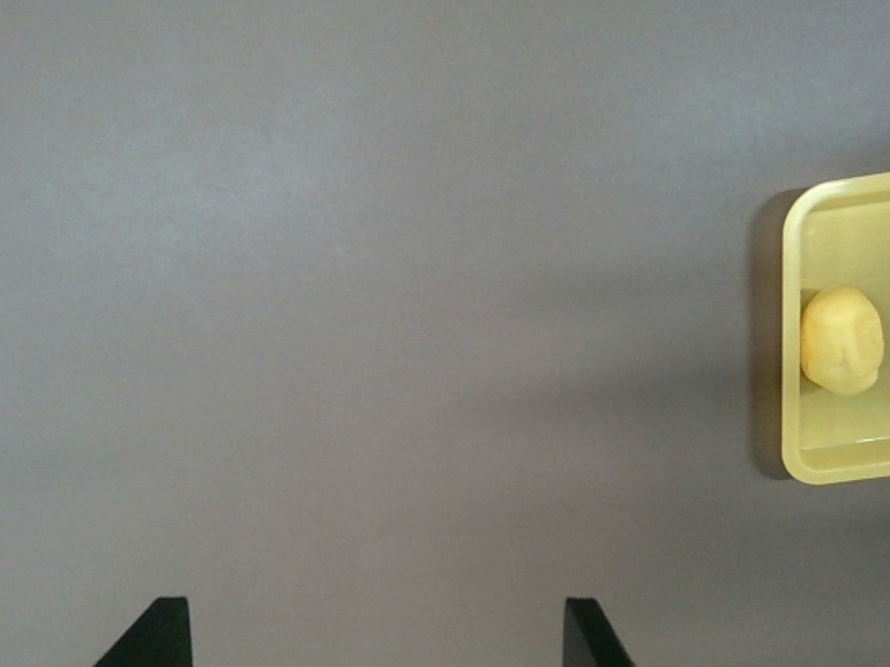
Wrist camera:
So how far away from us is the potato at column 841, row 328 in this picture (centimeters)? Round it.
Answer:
Depth: 51 cm.
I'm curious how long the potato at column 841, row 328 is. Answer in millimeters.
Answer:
My estimate is 88 mm.
